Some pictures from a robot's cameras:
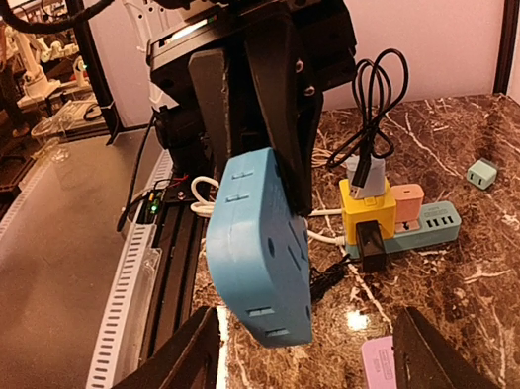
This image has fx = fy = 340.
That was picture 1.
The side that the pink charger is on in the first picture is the right.
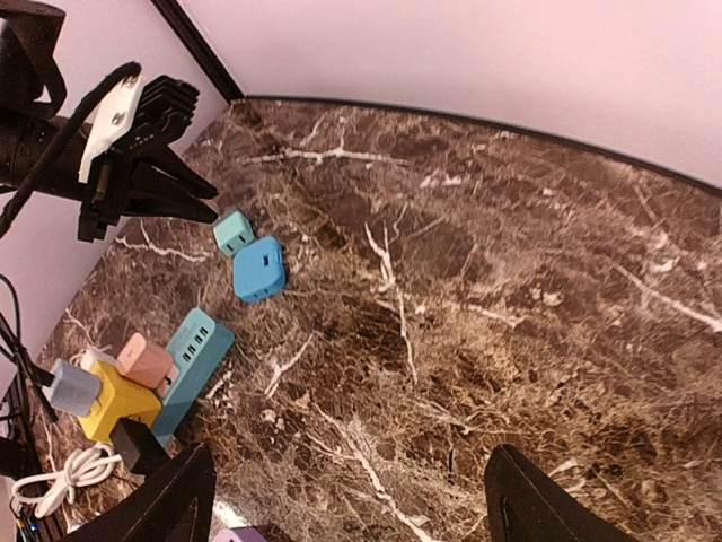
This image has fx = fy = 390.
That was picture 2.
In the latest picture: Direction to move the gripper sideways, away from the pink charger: right.
